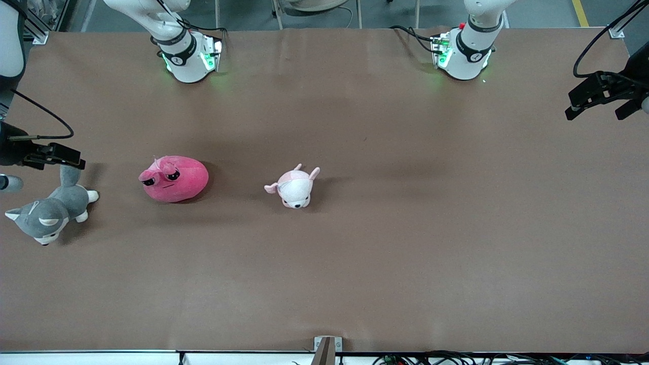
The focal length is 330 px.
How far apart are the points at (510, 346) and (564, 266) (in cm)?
30.2
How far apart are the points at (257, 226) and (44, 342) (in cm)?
68.9
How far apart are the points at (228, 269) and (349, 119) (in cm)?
66.3
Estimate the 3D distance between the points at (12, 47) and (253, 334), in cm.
84.5
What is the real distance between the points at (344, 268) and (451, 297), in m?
0.33
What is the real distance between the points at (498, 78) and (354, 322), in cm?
103.6
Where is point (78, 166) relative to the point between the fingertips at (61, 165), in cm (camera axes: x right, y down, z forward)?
4.8, 0.4, -1.5
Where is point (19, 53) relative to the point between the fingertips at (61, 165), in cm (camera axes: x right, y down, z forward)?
12.2, -15.2, -23.5
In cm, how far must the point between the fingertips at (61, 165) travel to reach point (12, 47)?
31.7
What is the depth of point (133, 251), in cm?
107.0
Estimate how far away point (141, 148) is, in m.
1.20
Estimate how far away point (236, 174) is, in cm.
116.2
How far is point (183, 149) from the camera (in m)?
1.20
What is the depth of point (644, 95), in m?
0.52
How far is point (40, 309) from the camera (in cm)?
100.9
